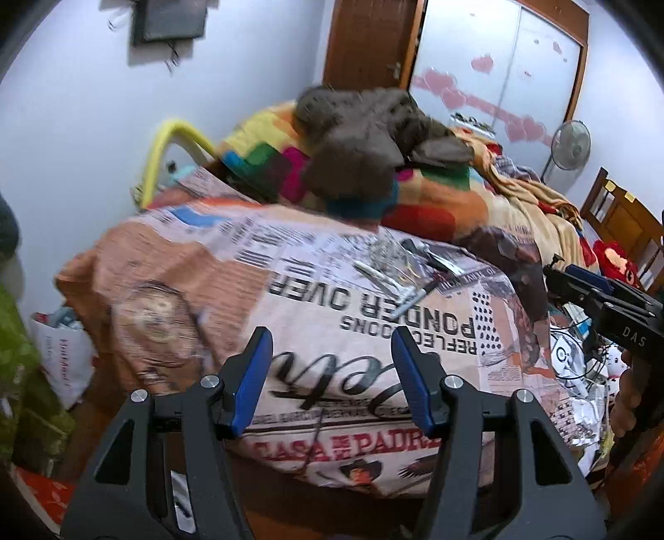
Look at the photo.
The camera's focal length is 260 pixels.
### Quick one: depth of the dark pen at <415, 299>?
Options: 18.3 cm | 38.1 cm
38.1 cm

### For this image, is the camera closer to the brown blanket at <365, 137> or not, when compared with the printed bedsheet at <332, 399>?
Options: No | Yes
No

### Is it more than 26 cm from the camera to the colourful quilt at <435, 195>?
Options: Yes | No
Yes

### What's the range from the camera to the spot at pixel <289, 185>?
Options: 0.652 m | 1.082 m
0.652 m

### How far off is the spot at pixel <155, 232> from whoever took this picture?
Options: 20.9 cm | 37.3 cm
37.3 cm

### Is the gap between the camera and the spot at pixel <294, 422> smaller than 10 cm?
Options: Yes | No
No

